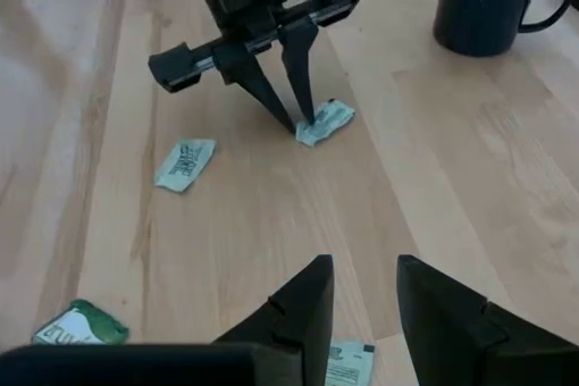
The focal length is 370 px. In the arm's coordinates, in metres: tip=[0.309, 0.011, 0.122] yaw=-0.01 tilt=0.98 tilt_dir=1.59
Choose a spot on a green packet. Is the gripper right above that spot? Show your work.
Green packet: at (84, 327)
Going straight down, the gripper lands at: (356, 366)
Gap right in the picture ≈ -0.167 m
Gap up in the picture ≈ 0.020 m
Picture right, in the arm's axes = (cos(yaw), sin(yaw)) = (cos(-0.01), sin(-0.01)) = (1.000, -0.010)
Picture up, in the arm's axes = (-sin(yaw), cos(yaw)) = (0.010, 1.000)
Move = gap right × picture right + gap up × picture up = -0.167 × (1.000, -0.010) + 0.020 × (0.010, 1.000) = (-0.167, 0.022) m
Target = tip + move = (0.309, 0.011) + (-0.167, 0.022) = (0.142, 0.033) m
Distance to move = √((-0.167)² + 0.022²) = 0.168 m
Lined up (within 0.02 m)? 0.168 ≥ 0.02, so no
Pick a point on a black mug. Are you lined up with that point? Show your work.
Black mug: at (478, 24)
Going straight down, the gripper lands at: (356, 366)
Gap right in the picture ≈ 0.133 m
Gap up in the picture ≈ 0.308 m
Picture right, in the arm's axes = (cos(yaw), sin(yaw)) = (cos(-0.01), sin(-0.01)) = (1.000, -0.010)
Picture up, in the arm's axes = (-sin(yaw), cos(yaw)) = (0.010, 1.000)
Move = gap right × picture right + gap up × picture up = 0.133 × (1.000, -0.010) + 0.308 × (0.010, 1.000) = (0.136, 0.307) m
Target = tip + move = (0.309, 0.011) + (0.136, 0.307) = (0.445, 0.318) m
Distance to move = √(0.136² + 0.307²) = 0.336 m
Lined up (within 0.02 m)? 0.336 ≥ 0.02, so no
